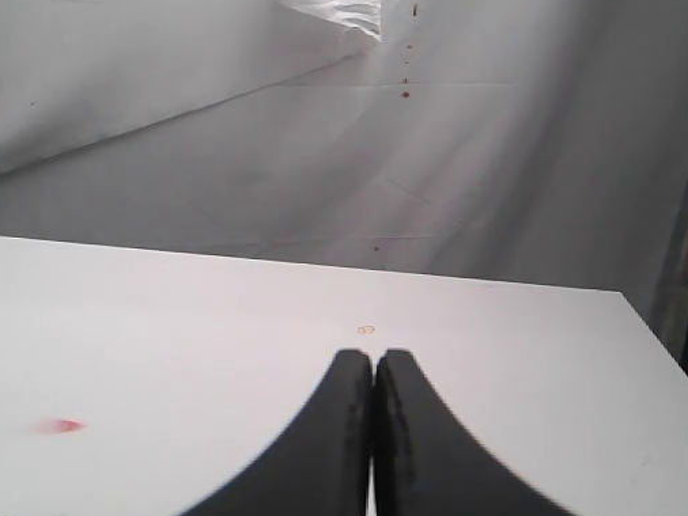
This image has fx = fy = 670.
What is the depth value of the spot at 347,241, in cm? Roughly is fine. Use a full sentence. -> In camera coordinates, the spot at 347,241 has a depth of 107 centimetres.
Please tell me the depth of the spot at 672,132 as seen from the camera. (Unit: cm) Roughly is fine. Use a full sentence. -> Measured from the camera, the spot at 672,132 is 106 centimetres away.
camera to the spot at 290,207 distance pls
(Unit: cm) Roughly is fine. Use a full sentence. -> The spot at 290,207 appears at a camera distance of 104 centimetres.
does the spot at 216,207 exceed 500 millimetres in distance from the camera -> Yes
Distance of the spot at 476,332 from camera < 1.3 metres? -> Yes
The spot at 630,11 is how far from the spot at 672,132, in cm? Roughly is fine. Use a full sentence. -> Going straight from the spot at 672,132 to the spot at 630,11 covers 21 centimetres.
